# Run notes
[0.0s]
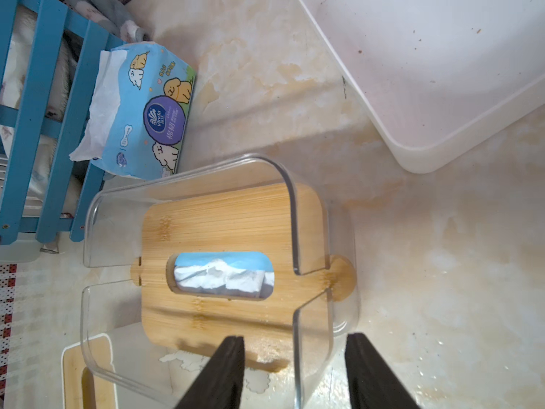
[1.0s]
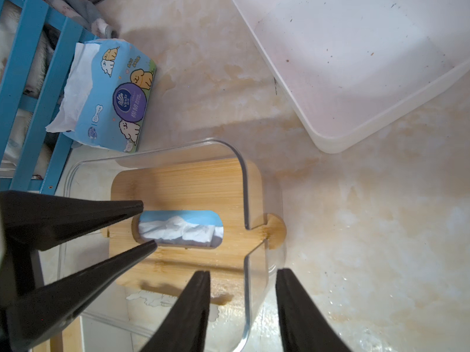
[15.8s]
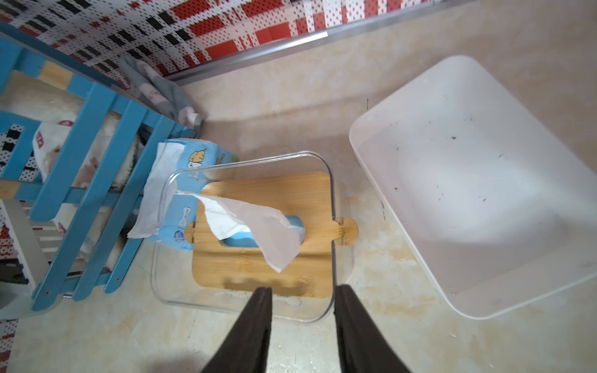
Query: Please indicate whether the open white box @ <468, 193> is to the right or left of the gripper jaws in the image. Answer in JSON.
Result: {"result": "right"}
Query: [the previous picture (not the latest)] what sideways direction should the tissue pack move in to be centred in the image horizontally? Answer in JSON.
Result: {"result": "right"}
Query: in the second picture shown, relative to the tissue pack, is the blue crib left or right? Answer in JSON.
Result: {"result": "left"}
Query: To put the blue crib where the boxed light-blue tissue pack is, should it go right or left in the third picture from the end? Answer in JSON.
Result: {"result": "right"}
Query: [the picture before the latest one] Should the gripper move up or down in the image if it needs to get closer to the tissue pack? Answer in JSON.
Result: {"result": "up"}
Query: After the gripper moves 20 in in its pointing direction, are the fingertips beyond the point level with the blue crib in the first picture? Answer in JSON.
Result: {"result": true}
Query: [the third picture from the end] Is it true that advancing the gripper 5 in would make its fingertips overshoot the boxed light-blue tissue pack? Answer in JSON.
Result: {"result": false}
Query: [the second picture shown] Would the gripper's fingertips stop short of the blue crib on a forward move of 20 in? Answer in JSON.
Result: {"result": false}
